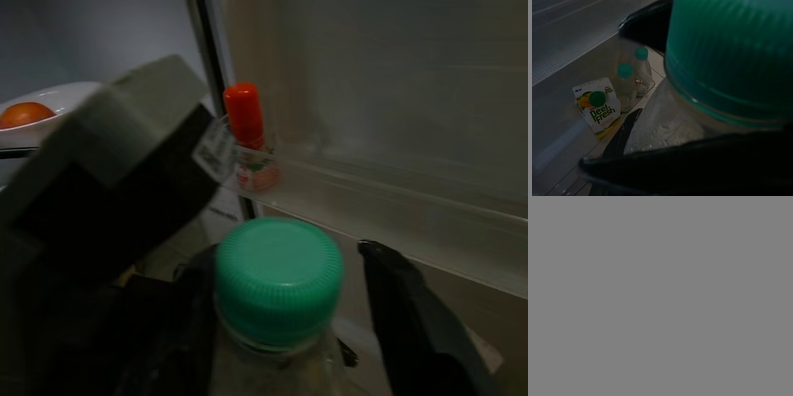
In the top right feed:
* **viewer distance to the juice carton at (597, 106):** 11.1 in
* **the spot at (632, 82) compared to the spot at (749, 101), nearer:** the spot at (749, 101)
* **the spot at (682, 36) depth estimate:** 2.7 in
